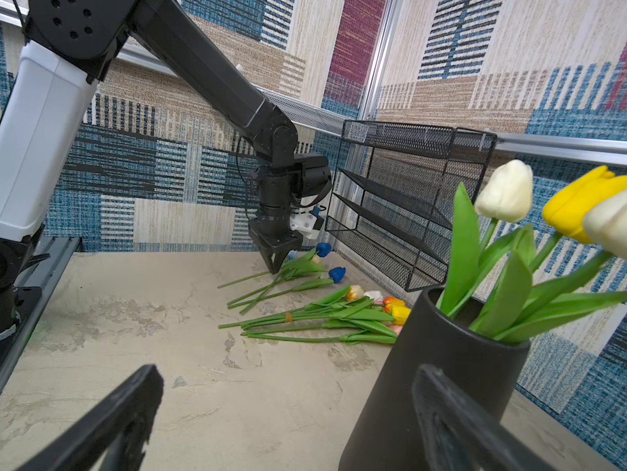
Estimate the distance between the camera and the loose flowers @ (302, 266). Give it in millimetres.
690 millimetres.

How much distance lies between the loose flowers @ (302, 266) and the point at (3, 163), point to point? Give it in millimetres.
554 millimetres.

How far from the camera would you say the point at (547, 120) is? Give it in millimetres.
505 millimetres.

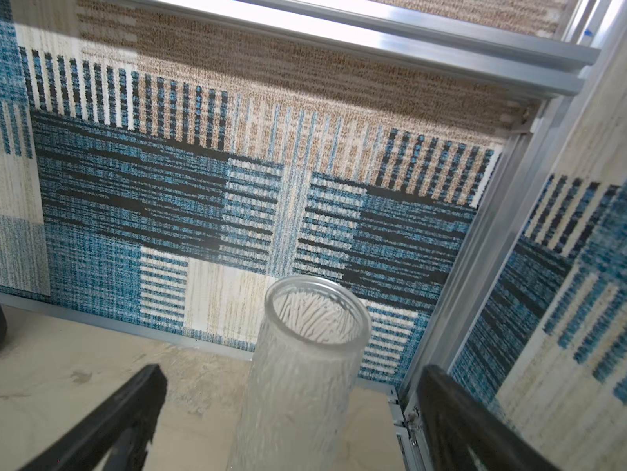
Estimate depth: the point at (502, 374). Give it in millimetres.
285 millimetres.

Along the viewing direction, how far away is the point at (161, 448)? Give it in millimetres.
247 millimetres.

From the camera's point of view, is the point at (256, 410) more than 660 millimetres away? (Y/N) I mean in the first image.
N.

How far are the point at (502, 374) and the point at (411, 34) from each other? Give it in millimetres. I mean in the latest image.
310 millimetres.

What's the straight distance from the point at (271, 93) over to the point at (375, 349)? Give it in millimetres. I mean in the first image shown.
595 millimetres.

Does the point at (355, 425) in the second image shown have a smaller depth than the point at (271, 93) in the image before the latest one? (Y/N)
Y.

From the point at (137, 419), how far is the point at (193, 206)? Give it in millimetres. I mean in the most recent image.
291 millimetres.

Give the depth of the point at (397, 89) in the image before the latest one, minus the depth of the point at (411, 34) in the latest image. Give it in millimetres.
550 millimetres.

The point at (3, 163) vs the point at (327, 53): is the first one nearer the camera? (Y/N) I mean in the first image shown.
Y.

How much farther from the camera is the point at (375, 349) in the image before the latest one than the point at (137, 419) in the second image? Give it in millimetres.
414 millimetres.

